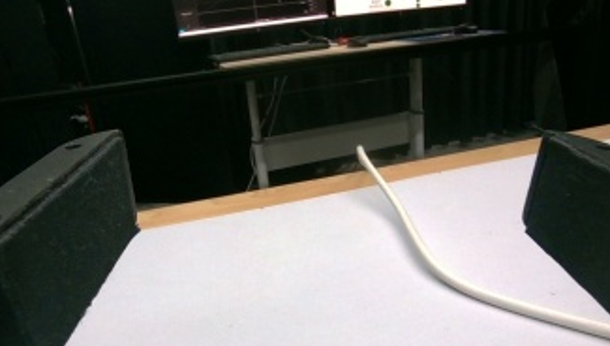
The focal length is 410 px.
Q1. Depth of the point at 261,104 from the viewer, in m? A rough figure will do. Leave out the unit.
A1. 2.22

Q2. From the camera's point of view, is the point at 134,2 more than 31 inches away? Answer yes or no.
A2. Yes

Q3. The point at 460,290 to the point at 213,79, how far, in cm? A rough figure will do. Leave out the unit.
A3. 97

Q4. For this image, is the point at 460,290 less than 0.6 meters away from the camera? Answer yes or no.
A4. Yes

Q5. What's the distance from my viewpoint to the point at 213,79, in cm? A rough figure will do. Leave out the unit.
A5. 111

